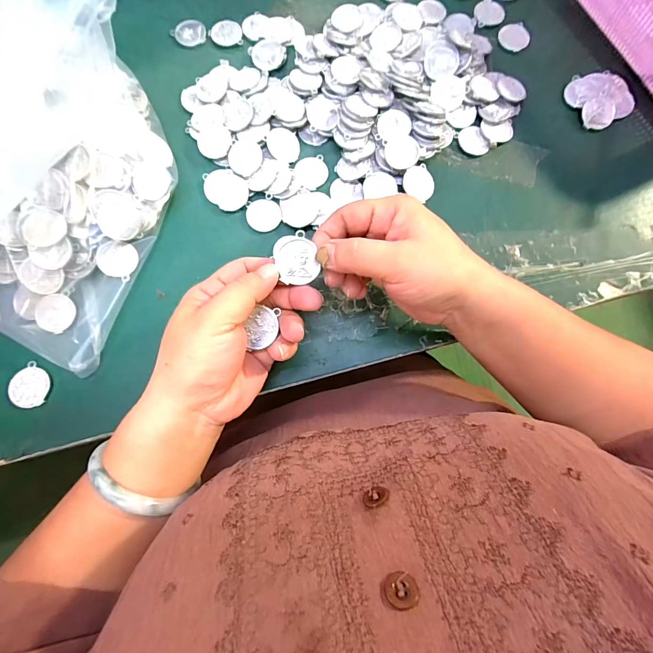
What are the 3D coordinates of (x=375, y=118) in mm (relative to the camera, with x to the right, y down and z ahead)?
(43, -182, 317)

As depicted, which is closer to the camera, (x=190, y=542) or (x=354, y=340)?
(x=190, y=542)

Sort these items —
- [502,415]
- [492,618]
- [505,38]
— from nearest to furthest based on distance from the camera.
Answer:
[492,618]
[502,415]
[505,38]

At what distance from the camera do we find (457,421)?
0.213m

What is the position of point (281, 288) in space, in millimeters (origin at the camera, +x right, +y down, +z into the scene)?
(-30, -25, 240)

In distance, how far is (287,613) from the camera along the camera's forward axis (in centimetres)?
13.9

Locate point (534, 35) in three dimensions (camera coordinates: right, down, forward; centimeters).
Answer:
(20.2, -28.3, 35.1)

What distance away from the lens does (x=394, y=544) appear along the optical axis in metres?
0.154

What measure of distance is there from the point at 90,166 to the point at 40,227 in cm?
5.8

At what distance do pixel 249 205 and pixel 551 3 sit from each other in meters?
0.369

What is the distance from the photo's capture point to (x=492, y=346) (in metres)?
0.242

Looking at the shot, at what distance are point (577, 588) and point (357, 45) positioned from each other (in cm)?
41.7

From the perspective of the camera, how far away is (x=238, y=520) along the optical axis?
0.170 metres

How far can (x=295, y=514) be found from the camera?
0.563 ft

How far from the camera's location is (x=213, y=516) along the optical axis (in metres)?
0.175

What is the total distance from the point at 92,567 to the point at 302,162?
0.321 meters

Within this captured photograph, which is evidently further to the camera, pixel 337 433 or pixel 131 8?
pixel 131 8

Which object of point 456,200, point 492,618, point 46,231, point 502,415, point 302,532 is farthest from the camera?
point 456,200

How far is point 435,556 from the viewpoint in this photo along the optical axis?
0.495 feet

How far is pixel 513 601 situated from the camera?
5.37 inches

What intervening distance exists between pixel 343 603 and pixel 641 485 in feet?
0.483

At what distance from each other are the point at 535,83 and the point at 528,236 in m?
0.153
